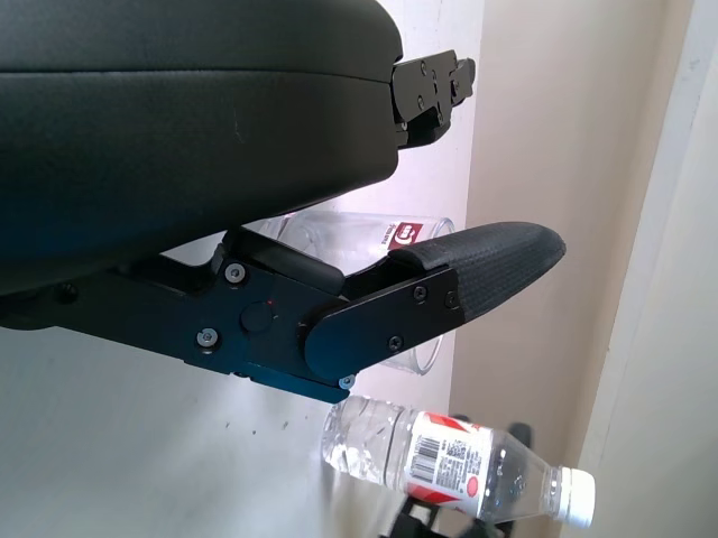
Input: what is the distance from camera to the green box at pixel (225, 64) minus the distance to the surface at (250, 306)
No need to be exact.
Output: I don't see a green box.
Input: So how far away from us is the bottle in this picture? No need to be exact.
Output: 29 cm, roughly.
Input: What is the depth value of the surface at (184, 343)? No need to be exact.
Output: Approximately 9 cm.
